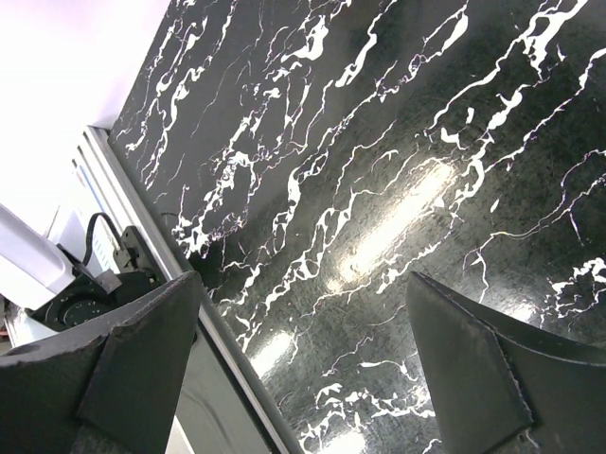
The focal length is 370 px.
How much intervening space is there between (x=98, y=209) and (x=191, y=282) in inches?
21.11

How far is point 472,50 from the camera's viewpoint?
269 mm

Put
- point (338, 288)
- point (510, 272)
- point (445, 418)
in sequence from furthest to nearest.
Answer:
point (338, 288) → point (510, 272) → point (445, 418)

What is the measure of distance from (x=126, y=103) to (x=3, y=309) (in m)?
0.65

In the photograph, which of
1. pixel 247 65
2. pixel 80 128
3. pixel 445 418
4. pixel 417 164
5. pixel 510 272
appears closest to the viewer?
pixel 445 418

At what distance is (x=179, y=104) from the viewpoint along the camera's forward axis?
1.524 feet

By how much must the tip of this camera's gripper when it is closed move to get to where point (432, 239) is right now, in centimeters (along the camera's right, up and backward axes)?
(10.0, 1.3, -14.0)

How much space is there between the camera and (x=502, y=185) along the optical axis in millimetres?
260

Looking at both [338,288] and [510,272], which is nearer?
[510,272]

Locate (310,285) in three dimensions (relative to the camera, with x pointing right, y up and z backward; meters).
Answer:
(0.003, -0.052, -0.358)

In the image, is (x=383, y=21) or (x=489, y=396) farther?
(x=383, y=21)

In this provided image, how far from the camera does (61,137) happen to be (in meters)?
0.59

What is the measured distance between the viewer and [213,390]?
0.44 meters

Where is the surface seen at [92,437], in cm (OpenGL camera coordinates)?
(-4.4, -4.2, -7.5)

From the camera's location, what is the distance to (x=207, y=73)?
0.43 m

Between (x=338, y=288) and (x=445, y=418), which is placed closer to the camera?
(x=445, y=418)

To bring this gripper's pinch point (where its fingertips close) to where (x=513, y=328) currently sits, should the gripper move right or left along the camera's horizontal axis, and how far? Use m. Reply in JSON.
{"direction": "right", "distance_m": 0.051}

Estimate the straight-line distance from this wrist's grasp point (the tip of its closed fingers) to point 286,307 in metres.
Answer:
0.23

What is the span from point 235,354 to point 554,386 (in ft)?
1.33

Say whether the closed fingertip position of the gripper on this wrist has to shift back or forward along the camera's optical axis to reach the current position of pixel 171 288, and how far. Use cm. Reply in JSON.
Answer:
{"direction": "back", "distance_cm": 2.9}

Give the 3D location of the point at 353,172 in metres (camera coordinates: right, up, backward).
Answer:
(0.041, 0.052, -0.327)

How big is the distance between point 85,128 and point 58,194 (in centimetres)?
14.9

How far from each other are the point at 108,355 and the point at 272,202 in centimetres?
30.8

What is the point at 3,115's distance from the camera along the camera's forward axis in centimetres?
51.9

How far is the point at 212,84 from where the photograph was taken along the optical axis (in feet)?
1.41

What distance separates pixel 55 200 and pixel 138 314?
717 millimetres

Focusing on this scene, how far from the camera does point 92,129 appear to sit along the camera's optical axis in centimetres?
60.6
